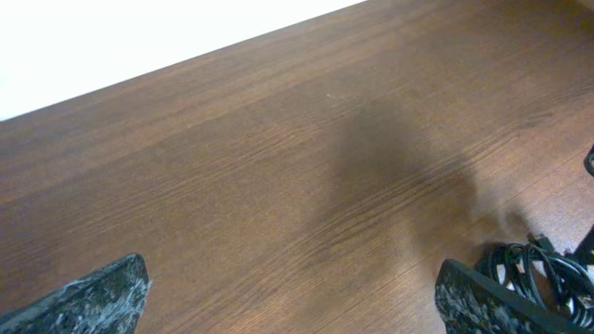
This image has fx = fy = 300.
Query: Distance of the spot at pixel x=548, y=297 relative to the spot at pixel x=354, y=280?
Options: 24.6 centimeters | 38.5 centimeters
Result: 24.6 centimeters
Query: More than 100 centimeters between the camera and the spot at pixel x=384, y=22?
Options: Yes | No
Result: No
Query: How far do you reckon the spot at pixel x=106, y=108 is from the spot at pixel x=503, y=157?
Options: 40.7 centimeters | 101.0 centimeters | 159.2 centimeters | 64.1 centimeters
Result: 64.1 centimeters
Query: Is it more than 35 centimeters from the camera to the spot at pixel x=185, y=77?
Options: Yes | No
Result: Yes
